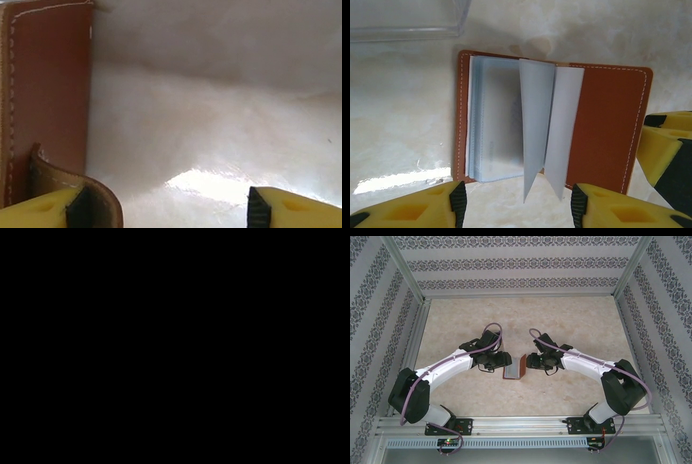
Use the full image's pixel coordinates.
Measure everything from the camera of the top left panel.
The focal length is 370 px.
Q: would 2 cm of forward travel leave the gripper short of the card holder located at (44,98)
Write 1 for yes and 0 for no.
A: 1
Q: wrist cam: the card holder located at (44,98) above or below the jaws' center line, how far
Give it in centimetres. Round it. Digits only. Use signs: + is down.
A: -1
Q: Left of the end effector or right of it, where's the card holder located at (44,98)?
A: left
